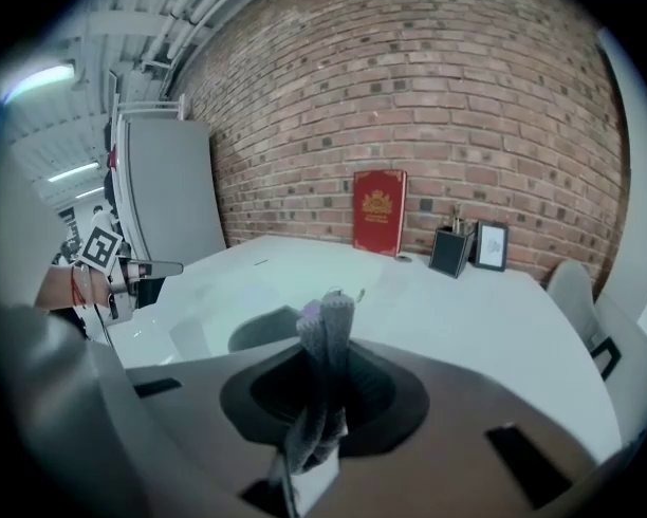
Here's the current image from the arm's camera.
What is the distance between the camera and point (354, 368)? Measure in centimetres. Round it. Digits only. 8
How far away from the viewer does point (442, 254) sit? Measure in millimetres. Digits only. 367
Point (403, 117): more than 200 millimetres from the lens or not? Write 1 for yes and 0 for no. 1
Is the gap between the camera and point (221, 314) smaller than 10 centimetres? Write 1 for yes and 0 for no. 0
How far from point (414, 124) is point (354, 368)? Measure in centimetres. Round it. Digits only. 64
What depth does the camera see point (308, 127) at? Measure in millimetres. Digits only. 543
